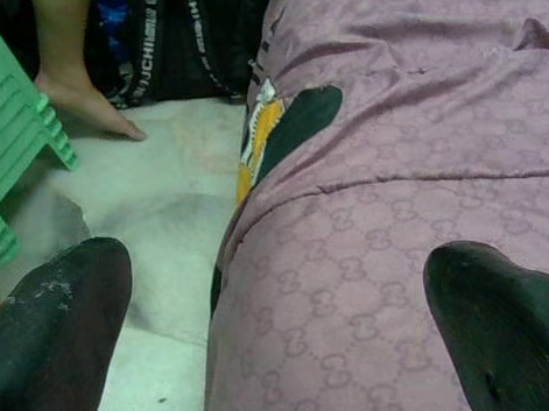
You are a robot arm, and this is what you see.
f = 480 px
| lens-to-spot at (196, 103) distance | 115.2 cm |
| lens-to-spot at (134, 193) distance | 94.8 cm |
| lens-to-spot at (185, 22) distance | 103.3 cm |
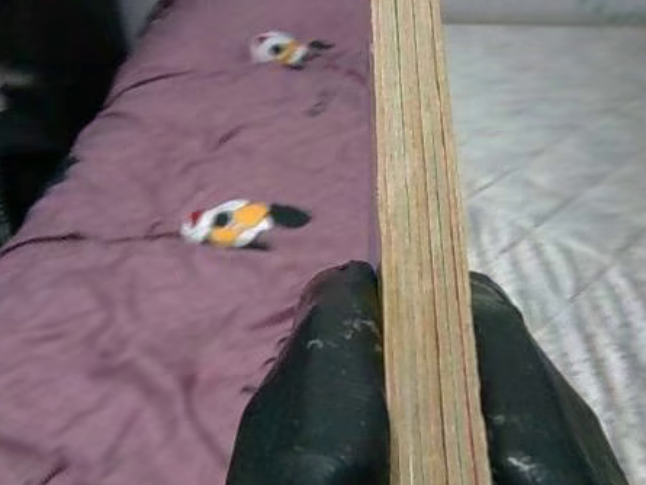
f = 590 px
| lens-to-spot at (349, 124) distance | 83.2 cm |
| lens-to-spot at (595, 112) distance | 90.6 cm |
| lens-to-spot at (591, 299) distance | 58.1 cm |
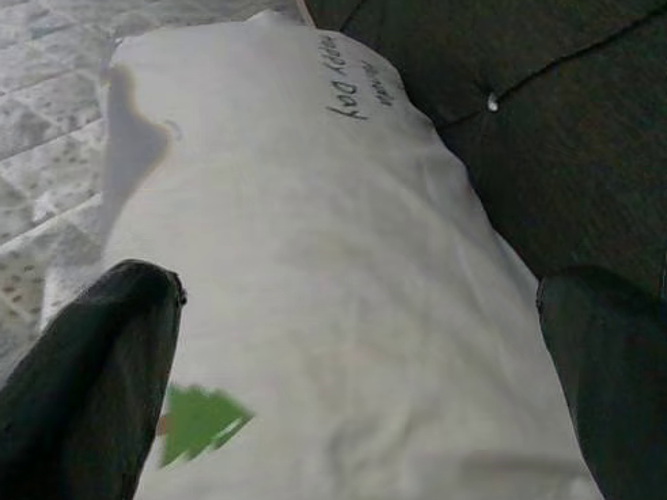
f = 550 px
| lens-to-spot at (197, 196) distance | 37.0 cm |
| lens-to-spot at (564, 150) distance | 41.4 cm |
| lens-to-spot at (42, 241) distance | 51.2 cm |
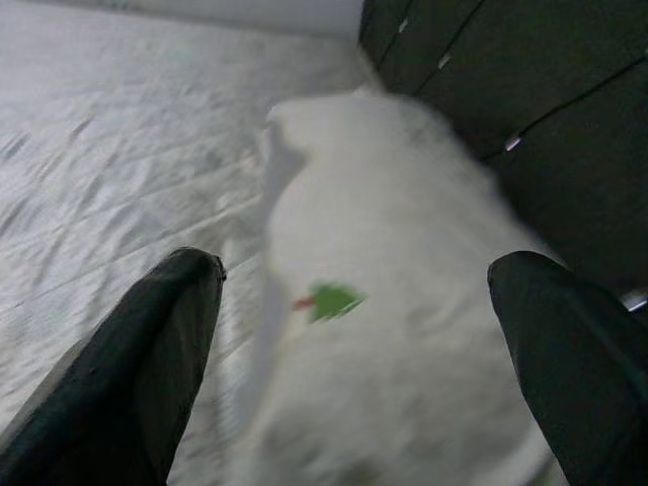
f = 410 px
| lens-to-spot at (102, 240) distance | 55.8 cm |
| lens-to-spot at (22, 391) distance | 39.7 cm |
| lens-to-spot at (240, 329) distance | 49.1 cm |
